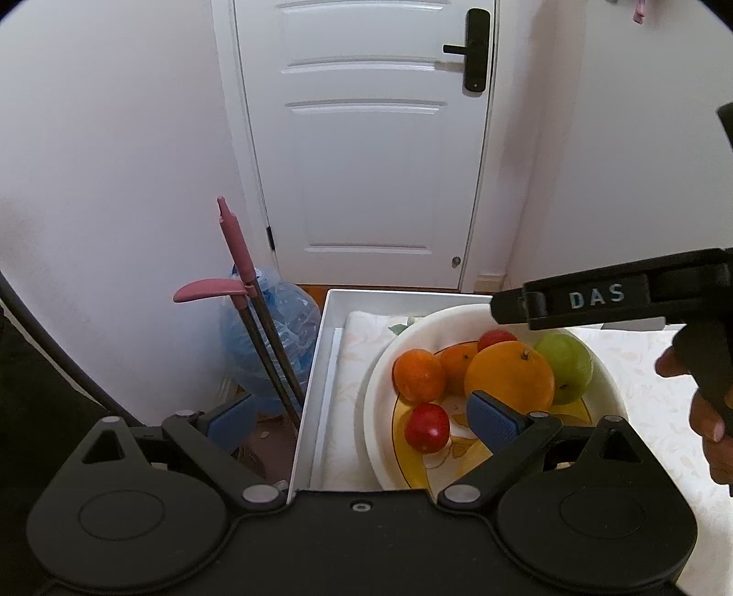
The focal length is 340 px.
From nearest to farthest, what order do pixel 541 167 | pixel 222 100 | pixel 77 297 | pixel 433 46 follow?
1. pixel 77 297
2. pixel 433 46
3. pixel 222 100
4. pixel 541 167

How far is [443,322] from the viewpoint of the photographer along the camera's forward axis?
0.264 meters

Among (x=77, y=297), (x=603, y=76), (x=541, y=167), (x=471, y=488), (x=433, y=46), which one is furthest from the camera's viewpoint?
(x=541, y=167)

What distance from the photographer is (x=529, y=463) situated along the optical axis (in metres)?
0.071

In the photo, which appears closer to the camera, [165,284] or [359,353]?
[359,353]

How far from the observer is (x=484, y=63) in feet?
2.400

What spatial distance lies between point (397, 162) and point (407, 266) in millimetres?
442

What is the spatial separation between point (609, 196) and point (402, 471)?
0.747m

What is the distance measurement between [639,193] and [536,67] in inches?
22.04

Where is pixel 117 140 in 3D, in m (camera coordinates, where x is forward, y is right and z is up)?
(0.475, -0.480, 0.349)

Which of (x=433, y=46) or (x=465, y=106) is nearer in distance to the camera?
(x=433, y=46)

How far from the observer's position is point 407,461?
0.690ft

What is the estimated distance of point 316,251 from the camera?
1.316m

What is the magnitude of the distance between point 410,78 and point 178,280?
0.859 metres

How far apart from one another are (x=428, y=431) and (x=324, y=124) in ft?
3.327

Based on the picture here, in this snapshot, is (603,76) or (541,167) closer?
(603,76)

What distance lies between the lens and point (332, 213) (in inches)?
46.78

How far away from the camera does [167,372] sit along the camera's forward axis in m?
0.741

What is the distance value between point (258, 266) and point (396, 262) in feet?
1.818

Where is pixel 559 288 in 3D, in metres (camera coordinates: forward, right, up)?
(0.111, 0.073, 0.011)

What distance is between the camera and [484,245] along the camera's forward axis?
4.064 ft

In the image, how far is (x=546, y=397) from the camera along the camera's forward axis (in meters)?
0.176

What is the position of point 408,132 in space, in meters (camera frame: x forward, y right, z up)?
(0.945, 0.145, 0.577)
